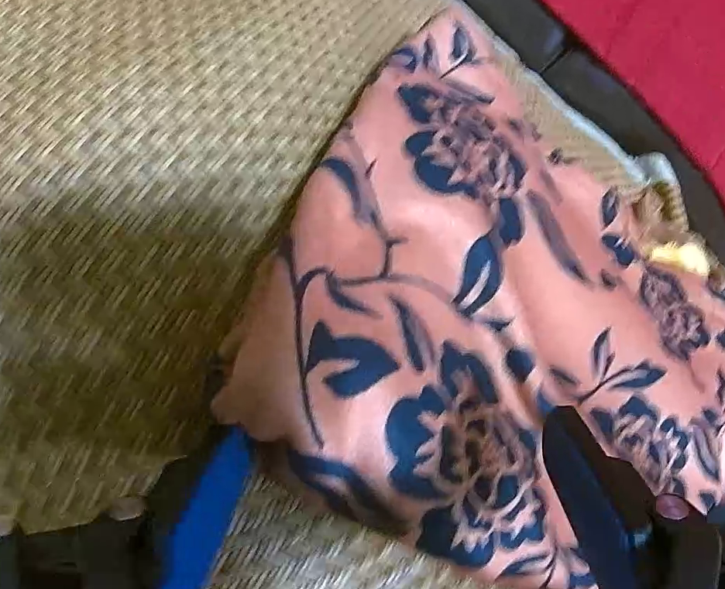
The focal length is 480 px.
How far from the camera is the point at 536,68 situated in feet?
1.58

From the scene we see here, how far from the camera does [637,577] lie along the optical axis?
0.196 ft

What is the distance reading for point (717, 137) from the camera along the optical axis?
484 millimetres

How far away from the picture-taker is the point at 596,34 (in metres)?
0.45

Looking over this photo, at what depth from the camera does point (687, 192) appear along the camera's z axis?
52.2 centimetres

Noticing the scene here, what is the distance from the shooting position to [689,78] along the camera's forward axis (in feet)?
1.50

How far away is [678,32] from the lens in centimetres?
43.1

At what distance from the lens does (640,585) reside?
58 mm
